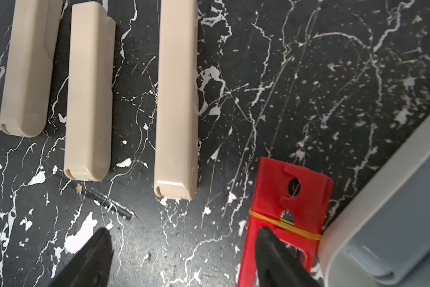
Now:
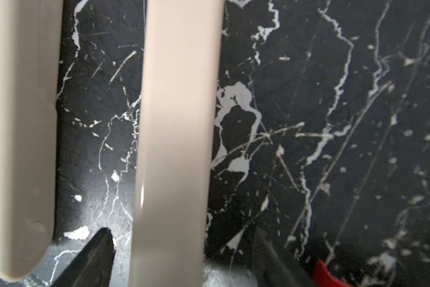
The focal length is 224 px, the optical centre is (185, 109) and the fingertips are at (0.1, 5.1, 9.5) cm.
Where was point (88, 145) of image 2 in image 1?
[130, 111]
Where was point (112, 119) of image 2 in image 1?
[143, 94]
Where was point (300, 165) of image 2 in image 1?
[248, 106]
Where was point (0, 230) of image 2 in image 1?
[88, 150]
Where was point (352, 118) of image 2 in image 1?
[274, 77]
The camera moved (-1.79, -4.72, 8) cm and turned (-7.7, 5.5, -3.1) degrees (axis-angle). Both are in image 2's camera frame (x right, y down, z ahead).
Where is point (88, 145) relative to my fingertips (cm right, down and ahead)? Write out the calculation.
In image 1: (130, 111)
Lens distortion: small
Corrected for the turn = (130, 111) rotated by (7.7, -5.5, 3.1) degrees = (107, 77)
Disparity in y = 77 - 145 = -68 px
Pixels from centre = 77 - 109 = -32 px
Depth = (focal length · move down - pixels from centre · move ahead) / disparity = (224 · (-4.72) - (-32) · 8) / (-68) = (-1057.28 - (-256)) / (-68) = -801.28 / (-68) = 11.8 cm
Right of the camera = (x - centre x) · depth / focal length = (88 - 185) · 11.8 / 224 = -5.1 cm
Down from the camera = (y - centre y) · depth / focal length = (145 - 109) · 11.8 / 224 = 1.9 cm
Offset = (right, down, depth) - fingertips = (-5.1, 1.9, 11.8) - (0.1, 5.1, 9.5) = (-5.2, -3.2, 2.3) cm
Would closing now pinch that exact spot? no
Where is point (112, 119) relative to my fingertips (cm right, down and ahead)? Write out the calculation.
In image 1: (143, 94)
Lens distortion: small
Corrected for the turn = (143, 94) rotated by (7.7, -5.5, 3.1) degrees = (121, 60)
Disparity in y = 60 - 119 = -59 px
Pixels from centre = 60 - 109 = -49 px
Depth = (focal length · move down - pixels from centre · move ahead) / disparity = (224 · (-4.72) - (-49) · 8) / (-59) = (-1057.28 - (-392)) / (-59) = -665.28 / (-59) = 11.3 cm
Right of the camera = (x - centre x) · depth / focal length = (112 - 185) · 11.3 / 224 = -3.7 cm
Down from the camera = (y - centre y) · depth / focal length = (119 - 109) · 11.3 / 224 = 0.5 cm
Offset = (right, down, depth) - fingertips = (-3.7, 0.5, 11.3) - (0.1, 5.1, 9.5) = (-3.8, -4.6, 1.8) cm
Would closing now pinch that exact spot? no
